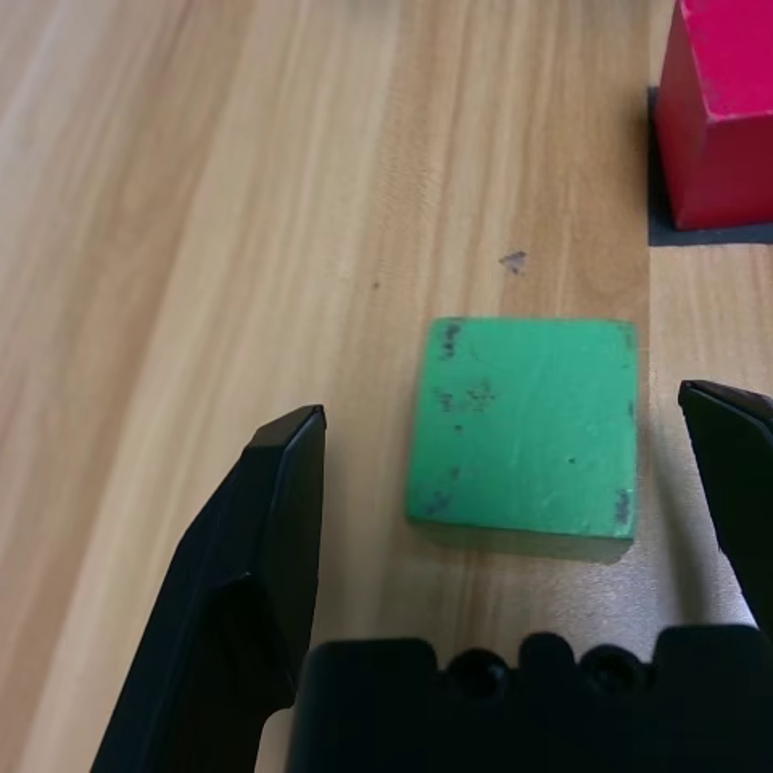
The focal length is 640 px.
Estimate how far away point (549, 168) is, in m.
0.190
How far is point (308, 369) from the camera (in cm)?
17.8
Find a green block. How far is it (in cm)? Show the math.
Location: (525, 446)
Edges: (416, 422), (635, 430)
Size in the image = sqrt((635 - 416)^2 + (430 - 422)^2) = 219 px
Physical size: about 4.0 cm
Depth = focal length * physical size / size in the image = 640 * 4.0 / 219 = 11.7 cm
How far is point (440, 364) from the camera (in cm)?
12.7
